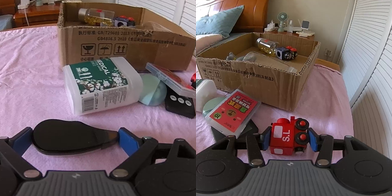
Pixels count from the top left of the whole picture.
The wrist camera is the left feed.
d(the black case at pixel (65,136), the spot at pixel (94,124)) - 2 inches.
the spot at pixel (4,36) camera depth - 13 inches.
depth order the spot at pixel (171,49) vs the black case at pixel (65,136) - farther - The spot at pixel (171,49).
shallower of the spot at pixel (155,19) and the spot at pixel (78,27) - The spot at pixel (78,27).
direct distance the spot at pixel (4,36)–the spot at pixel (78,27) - 11 inches.
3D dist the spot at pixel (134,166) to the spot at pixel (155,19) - 16 inches.
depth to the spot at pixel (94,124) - 7 inches.
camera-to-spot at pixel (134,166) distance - 3 inches.
